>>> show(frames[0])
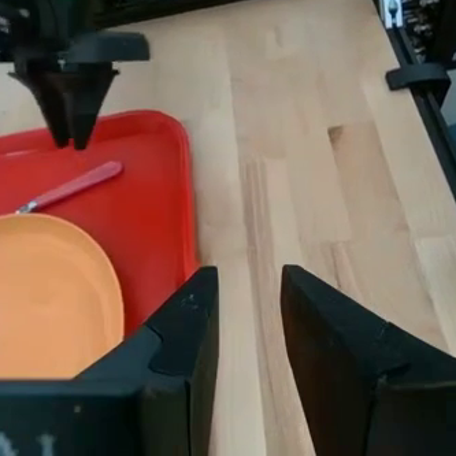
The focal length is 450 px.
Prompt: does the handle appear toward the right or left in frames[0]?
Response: Left.

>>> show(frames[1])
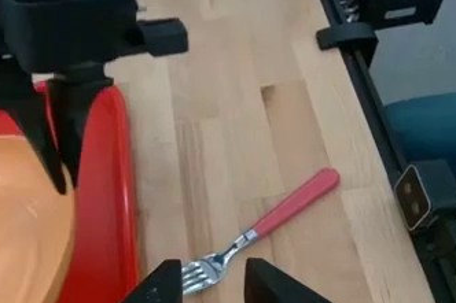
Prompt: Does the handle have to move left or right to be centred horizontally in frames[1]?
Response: Left.

